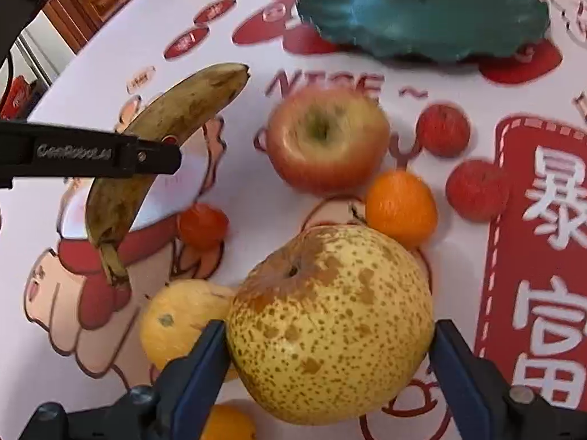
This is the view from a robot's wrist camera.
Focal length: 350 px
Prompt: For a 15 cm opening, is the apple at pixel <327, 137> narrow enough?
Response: Yes

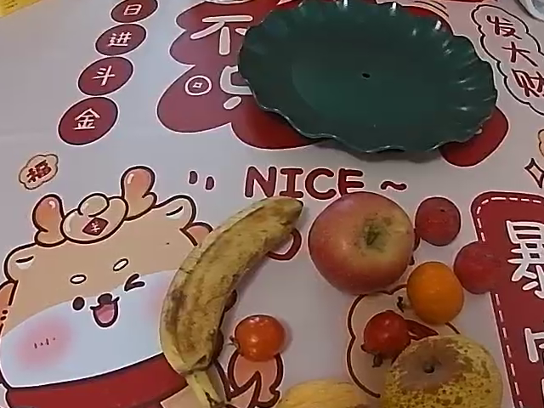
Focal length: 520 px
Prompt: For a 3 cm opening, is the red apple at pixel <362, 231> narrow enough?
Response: No

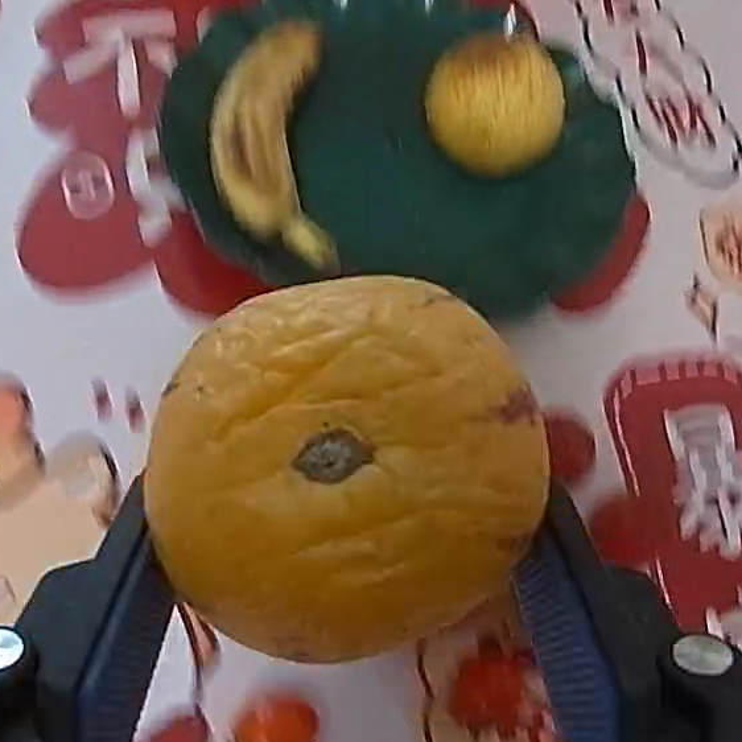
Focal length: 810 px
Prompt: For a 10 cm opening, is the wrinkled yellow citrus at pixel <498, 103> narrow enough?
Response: Yes

